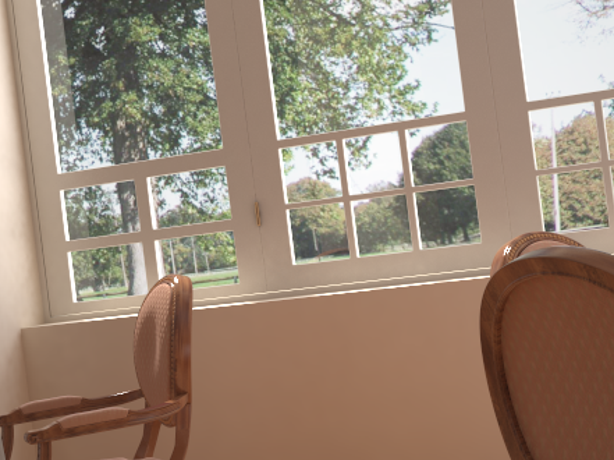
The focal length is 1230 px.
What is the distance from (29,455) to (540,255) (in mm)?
3011

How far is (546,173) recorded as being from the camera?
3749 mm

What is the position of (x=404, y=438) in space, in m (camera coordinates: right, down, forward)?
(0.30, 0.64, 3.78)

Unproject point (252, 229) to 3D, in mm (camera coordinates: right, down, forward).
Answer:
(-179, -3, 4101)

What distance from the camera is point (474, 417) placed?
370 cm

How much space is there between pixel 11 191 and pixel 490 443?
1853 millimetres

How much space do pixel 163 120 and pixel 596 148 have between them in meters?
1.46

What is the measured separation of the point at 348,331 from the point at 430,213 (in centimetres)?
45

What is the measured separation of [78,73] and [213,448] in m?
1.38

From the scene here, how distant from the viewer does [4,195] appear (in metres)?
4.26

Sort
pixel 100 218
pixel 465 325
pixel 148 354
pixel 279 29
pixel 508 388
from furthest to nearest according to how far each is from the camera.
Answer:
pixel 100 218 → pixel 279 29 → pixel 465 325 → pixel 148 354 → pixel 508 388

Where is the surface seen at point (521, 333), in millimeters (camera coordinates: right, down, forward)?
(297, 144, 1698)

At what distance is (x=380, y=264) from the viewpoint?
395 cm

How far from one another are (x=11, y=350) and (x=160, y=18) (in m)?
1.22

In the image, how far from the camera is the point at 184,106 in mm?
4186

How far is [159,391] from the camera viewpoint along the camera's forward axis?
3.35 metres

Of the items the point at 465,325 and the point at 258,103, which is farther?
the point at 258,103

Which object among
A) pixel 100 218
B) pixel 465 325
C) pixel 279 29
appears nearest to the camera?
pixel 465 325

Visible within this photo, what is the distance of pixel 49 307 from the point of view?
14.4 ft

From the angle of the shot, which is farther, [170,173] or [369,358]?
[170,173]

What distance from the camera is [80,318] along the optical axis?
435 centimetres

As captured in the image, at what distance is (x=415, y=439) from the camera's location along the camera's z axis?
377 cm

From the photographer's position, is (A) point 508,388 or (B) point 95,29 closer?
(A) point 508,388
